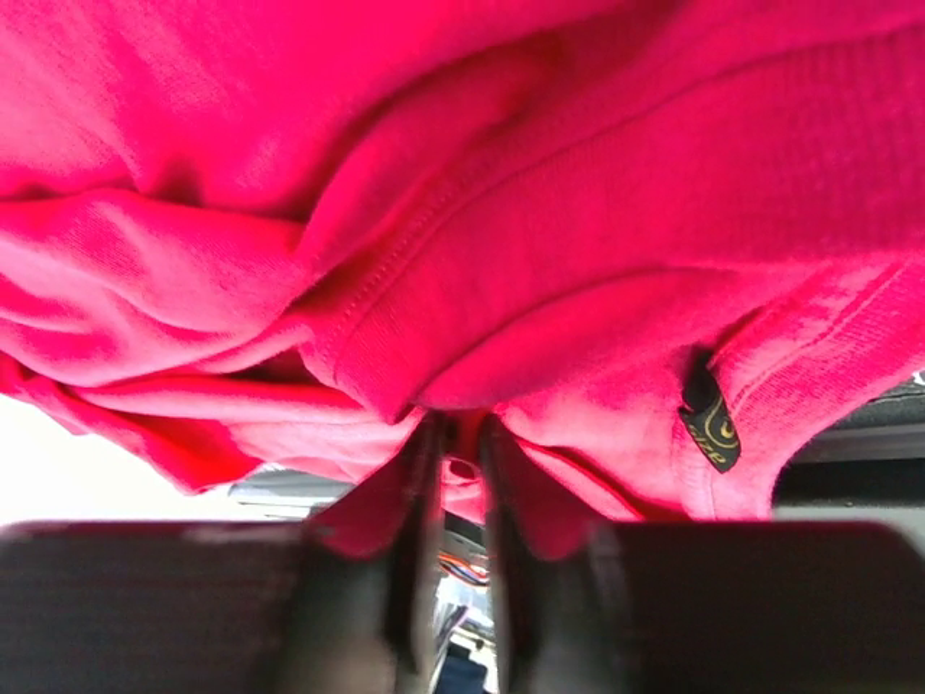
Sanity check: how long is the small black tag really, in cm? Reply in plain English. About 1.9 centimeters, I think.
Calculate the distance from the small black tag at (708, 420) to the red cloth at (297, 224). In cm, please. Reply in plain English. They're about 8.2 centimeters apart.
Work out how far the small black tag is from the camera's viewpoint. In cm, please. Reply in plain English. About 10.4 centimeters.
